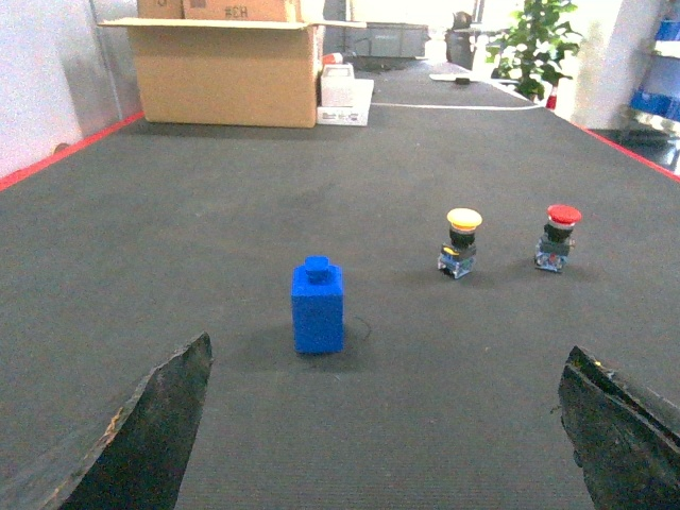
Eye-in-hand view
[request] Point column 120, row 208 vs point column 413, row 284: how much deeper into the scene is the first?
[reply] 180 millimeters.
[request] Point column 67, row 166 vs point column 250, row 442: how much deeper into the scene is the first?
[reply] 534 millimeters.
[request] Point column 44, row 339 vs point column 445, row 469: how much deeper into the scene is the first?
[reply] 110 millimeters.
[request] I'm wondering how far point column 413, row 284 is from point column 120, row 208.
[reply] About 501 millimeters.
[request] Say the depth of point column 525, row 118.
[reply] 1341 millimeters from the camera.
